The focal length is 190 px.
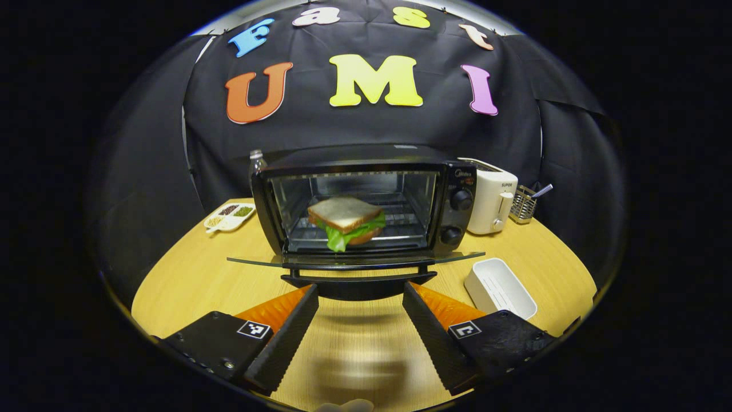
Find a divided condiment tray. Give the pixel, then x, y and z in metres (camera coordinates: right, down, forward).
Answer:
[230,216], at (-0.391, 0.018, 0.429)

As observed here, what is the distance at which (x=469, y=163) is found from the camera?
22.0 cm

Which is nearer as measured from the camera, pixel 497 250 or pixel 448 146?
pixel 497 250

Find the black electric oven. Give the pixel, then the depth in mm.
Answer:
[366,206], 316 mm

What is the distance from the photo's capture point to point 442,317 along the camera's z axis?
8.4 centimetres

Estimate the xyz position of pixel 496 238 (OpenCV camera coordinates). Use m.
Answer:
(0.302, 0.072, 0.334)

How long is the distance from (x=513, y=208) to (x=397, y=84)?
1.964 feet

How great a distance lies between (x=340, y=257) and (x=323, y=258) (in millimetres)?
28

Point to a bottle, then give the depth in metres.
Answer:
(257, 160), 0.354 metres

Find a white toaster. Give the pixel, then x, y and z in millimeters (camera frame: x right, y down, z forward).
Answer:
(489, 194), at (245, -36, 297)

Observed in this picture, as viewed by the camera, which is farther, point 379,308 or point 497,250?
point 497,250

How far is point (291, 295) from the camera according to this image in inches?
4.45

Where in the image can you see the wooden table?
[183, 286]

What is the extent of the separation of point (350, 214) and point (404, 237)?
0.321 ft

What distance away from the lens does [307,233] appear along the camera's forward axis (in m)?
0.32

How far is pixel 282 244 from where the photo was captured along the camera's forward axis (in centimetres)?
29.3

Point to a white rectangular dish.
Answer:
[500,286]

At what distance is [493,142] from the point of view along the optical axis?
0.57m

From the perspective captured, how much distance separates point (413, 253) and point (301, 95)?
655mm

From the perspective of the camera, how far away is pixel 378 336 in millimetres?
176

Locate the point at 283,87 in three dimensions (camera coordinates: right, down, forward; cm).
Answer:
(-29.6, -51.3, 47.3)

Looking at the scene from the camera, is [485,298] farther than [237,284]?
No

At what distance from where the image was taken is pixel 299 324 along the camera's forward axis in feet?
0.29
